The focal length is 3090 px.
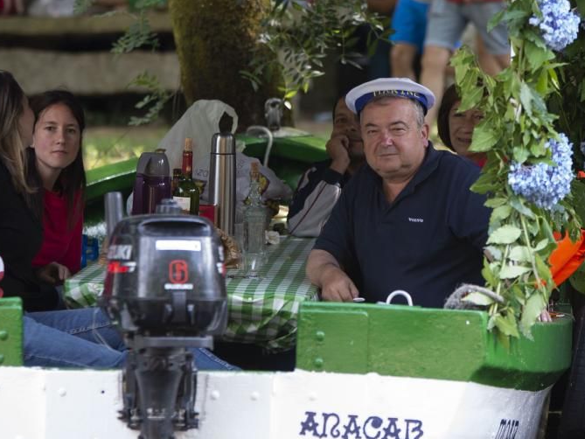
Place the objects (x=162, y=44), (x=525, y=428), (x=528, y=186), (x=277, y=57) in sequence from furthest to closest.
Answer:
(x=162, y=44) > (x=277, y=57) > (x=525, y=428) > (x=528, y=186)

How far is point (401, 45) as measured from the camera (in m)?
23.5

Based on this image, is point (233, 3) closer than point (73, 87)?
Yes

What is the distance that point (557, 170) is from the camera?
10001mm

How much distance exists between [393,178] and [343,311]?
1.82 m

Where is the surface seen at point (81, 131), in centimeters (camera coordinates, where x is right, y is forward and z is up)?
(-90, 1310, 37)

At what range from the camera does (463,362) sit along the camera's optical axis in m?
9.91

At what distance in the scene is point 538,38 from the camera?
9965 mm

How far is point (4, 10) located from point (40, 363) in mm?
17988

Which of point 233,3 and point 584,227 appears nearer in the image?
point 584,227

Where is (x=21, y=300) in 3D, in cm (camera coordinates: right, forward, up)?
(-86, 976, -26)

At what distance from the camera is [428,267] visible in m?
11.2

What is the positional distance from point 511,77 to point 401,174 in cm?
150

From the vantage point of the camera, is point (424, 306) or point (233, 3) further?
point (233, 3)

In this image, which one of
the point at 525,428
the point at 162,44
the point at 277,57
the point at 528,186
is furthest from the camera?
the point at 162,44

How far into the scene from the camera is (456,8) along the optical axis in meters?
21.4

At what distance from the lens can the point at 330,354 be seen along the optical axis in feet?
32.3

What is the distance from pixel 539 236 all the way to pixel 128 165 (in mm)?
5713

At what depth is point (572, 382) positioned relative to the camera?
12.4 m

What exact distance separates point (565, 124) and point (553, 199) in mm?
2664

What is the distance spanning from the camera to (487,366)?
10.00 m

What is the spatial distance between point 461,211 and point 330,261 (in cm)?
71

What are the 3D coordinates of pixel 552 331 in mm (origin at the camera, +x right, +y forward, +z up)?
(941, 11186, -407)
